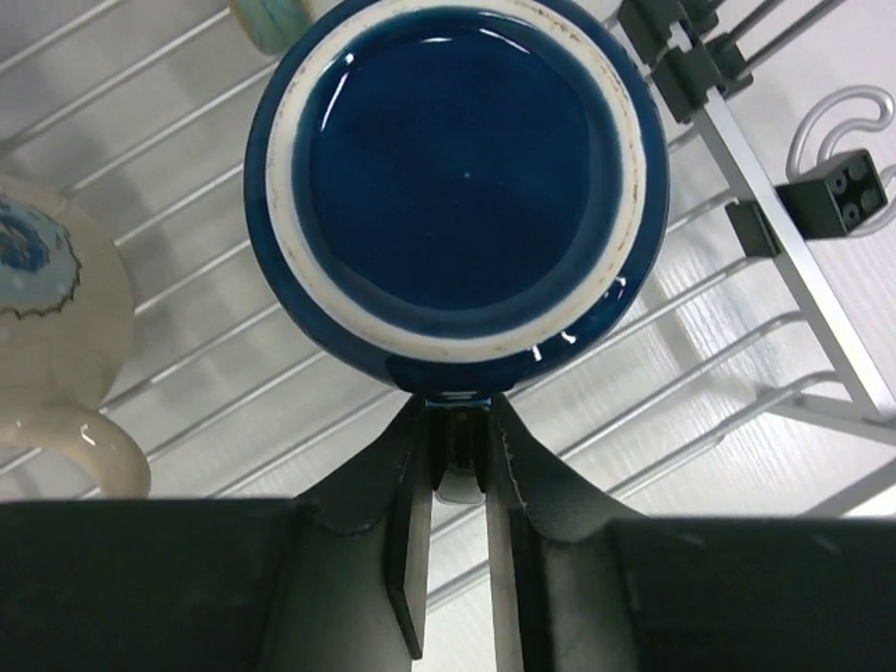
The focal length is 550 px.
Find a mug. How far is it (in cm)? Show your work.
Position in the image: (455, 182)
Endpoints: (245, 198), (667, 198)
Size in the image = 667 − 245 = 422 px
Real size ≈ 7.7 cm
Depth = focal length × real size ÷ size in the image = 550 × 7.7 ÷ 422 = 10.0 cm
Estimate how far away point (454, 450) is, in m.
0.119
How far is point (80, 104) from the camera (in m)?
0.225
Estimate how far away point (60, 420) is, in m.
0.156
